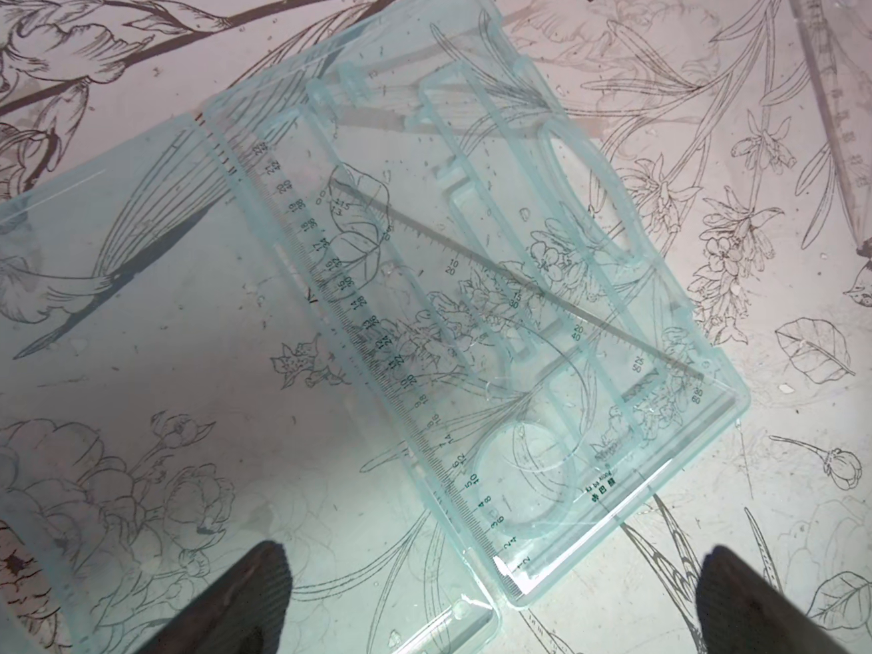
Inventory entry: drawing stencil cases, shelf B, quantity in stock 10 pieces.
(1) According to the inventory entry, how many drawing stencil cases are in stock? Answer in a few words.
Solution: 10 pieces
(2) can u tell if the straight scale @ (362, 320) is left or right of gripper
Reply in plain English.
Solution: Hmm, left.
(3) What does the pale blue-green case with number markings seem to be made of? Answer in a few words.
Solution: Translucent plastic
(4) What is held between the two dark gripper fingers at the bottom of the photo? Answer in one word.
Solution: Nothing
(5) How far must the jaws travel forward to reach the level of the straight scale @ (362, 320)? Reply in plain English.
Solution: 12.3cm more.
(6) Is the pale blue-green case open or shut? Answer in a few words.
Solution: It is open
